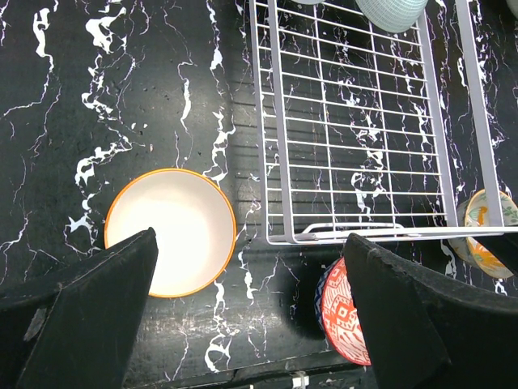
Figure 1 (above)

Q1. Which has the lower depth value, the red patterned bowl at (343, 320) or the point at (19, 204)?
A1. The closer one is the point at (19, 204).

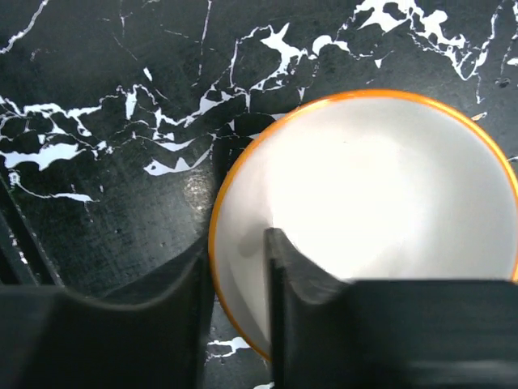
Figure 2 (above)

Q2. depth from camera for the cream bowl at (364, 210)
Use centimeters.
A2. It's 14.4 cm away.

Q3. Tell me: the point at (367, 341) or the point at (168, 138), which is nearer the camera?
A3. The point at (367, 341) is in front.

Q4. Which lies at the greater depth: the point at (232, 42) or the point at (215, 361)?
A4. Probably the point at (215, 361).

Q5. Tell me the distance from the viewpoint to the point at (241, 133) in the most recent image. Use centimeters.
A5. Maybe 15.5 cm.

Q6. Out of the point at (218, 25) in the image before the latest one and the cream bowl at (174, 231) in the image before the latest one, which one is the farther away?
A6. It would be the point at (218, 25) in the image before the latest one.

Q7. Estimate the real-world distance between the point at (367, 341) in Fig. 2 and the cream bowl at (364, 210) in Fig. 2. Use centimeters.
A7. ~11.8 cm

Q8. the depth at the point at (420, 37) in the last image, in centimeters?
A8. It's roughly 14.6 cm from the lens.

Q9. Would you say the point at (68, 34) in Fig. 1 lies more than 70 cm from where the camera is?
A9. no

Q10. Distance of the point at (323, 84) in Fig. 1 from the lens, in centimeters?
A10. It's roughly 42.2 cm from the lens.

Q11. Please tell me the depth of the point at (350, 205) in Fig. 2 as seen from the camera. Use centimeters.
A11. Looks like 14.4 cm.

